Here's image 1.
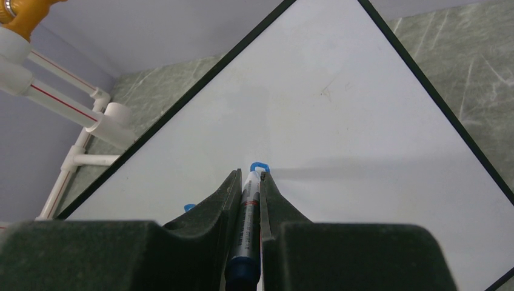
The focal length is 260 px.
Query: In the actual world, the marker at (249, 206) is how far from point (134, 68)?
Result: Roughly 78.2 cm
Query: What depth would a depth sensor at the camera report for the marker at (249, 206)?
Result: Roughly 10.7 cm
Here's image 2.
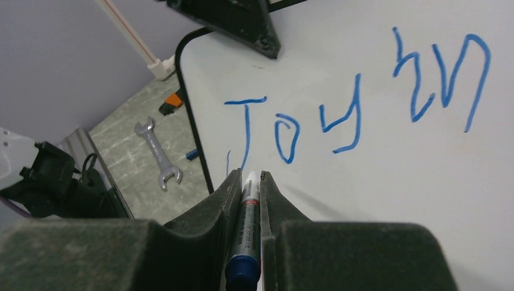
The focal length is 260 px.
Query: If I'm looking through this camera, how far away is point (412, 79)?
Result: Roughly 18.6 cm
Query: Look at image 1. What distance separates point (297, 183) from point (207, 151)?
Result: Roughly 6.8 cm
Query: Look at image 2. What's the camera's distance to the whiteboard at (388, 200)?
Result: Roughly 20.0 cm
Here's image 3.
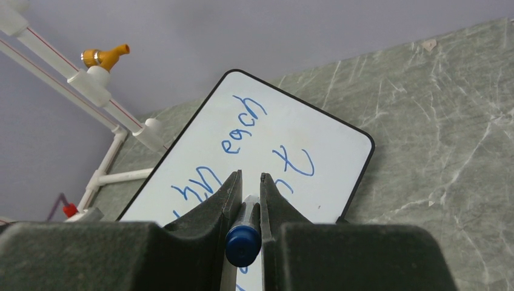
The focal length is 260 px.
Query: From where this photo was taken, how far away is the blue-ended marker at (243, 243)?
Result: Roughly 8.4 cm
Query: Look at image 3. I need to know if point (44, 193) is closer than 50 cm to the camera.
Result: Nope
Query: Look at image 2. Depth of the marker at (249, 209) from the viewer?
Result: Roughly 10.6 cm
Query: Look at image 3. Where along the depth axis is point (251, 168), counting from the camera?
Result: Roughly 42.7 cm
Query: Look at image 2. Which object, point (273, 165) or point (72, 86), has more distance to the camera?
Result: Point (72, 86)
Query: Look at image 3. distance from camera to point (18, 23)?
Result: Roughly 37.3 cm
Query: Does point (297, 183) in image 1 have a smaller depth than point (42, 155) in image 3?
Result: Yep
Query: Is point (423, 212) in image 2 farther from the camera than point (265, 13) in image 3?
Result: Nope
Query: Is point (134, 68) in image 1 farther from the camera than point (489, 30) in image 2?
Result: Yep
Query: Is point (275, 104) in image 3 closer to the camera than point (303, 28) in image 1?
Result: Nope
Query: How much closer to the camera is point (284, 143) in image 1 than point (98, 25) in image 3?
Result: 51.6 cm
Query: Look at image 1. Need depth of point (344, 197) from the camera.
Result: Roughly 19.5 cm
